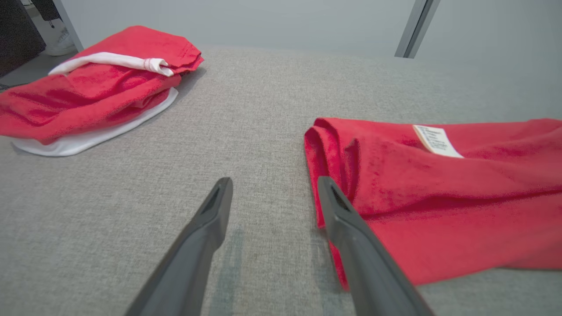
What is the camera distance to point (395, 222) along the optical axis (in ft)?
0.434

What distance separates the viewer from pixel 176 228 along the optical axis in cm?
13.1

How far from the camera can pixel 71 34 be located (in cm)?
59.7

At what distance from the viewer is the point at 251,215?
138mm

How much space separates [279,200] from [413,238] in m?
0.083

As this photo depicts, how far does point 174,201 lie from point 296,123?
0.118m

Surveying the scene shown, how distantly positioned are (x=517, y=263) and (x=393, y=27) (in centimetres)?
62.7

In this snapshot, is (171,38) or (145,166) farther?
(171,38)

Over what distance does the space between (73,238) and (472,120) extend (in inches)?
13.56

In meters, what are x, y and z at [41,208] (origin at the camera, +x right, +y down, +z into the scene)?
(-0.161, 0.038, 0.138)

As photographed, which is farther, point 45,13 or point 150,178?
point 45,13

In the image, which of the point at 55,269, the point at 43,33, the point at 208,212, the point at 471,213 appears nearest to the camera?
the point at 208,212

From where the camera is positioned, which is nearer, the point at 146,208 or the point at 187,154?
the point at 146,208

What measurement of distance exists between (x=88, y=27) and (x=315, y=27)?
643 millimetres

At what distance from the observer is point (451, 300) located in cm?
11.1

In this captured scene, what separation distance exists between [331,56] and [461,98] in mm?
182

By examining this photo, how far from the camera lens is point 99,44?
0.225 metres

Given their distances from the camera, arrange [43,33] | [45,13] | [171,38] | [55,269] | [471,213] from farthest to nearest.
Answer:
[43,33] > [45,13] > [171,38] > [471,213] > [55,269]

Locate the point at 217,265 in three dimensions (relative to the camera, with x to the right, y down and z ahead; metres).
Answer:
(-0.035, 0.063, 0.119)

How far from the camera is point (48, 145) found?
161 mm

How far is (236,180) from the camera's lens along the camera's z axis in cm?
15.5

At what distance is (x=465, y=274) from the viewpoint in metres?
0.116

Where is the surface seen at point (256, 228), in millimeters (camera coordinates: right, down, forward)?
(-14, 47, 133)
